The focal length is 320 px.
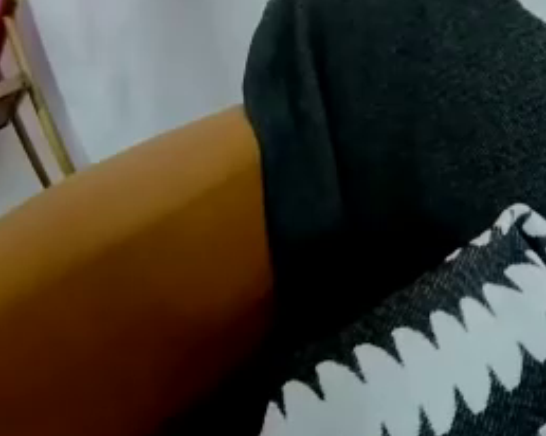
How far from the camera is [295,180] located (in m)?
0.225

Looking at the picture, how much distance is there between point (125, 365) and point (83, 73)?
672mm

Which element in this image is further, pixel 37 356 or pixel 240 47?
pixel 240 47

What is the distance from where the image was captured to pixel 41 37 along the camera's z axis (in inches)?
21.82

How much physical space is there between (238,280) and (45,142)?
24.45 inches

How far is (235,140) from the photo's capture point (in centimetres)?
20.7

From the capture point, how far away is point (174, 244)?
0.167 m

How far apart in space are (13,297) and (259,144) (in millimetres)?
164

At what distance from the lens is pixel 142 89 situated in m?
0.553

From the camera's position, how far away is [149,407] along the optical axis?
153 millimetres

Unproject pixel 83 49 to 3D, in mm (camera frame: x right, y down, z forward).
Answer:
(-376, -352, 591)

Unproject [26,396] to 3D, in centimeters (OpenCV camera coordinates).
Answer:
(-11.1, 7.2, 10.7)

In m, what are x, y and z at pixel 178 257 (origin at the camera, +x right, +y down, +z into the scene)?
(-0.051, 0.020, 0.169)

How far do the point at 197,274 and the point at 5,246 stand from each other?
98mm

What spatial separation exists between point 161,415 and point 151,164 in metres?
0.144

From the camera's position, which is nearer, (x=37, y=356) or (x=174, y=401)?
(x=37, y=356)

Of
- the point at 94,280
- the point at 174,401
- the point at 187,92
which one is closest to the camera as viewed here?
the point at 94,280

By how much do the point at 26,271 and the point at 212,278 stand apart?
0.099 m

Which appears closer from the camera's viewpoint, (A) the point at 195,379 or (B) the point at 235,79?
(A) the point at 195,379

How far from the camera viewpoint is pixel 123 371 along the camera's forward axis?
14.4 cm

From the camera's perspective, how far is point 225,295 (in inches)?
7.64

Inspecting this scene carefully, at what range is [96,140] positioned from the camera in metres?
0.658

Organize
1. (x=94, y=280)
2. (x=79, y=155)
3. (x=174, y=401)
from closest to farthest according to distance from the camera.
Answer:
(x=94, y=280), (x=174, y=401), (x=79, y=155)
